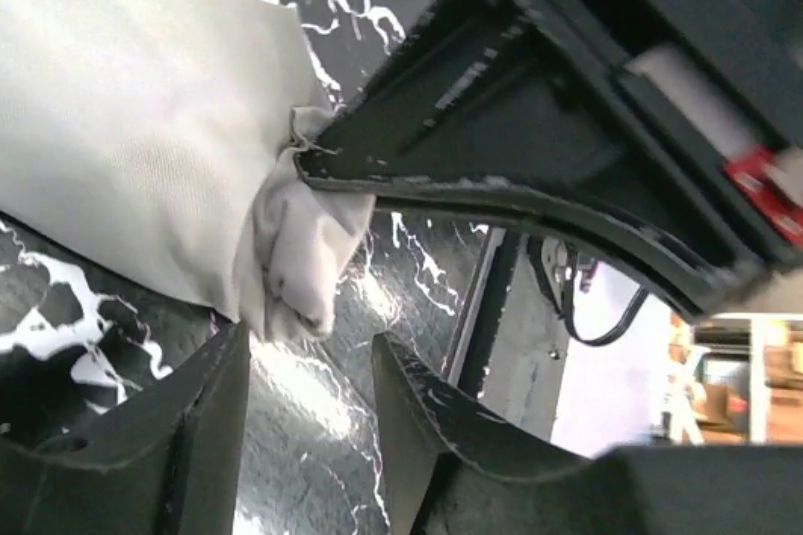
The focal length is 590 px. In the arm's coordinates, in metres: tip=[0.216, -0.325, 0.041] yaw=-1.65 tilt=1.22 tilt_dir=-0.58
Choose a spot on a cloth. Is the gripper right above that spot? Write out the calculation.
Cloth: at (35, 52)
Going straight down, the gripper lands at: (221, 343)
Gap right in the image ≈ -0.063 m
Gap up in the image ≈ 0.060 m
Image right, in the arm's axes = (cos(yaw), sin(yaw)) = (cos(-1.65), sin(-1.65)) = (-0.079, -0.997)
Image up, in the arm's axes = (-sin(yaw), cos(yaw)) = (0.997, -0.079)
Move = gap right × image right + gap up × image up = -0.063 × (-0.079, -0.997) + 0.060 × (0.997, -0.079) = (0.065, 0.058) m
New position = tip + move = (0.216, -0.325) + (0.065, 0.058) = (0.281, -0.267) m
Distance to move = √(0.065² + 0.058²) = 0.087 m
Lined up (within 0.02 m)? 0.087 ≥ 0.02, so no
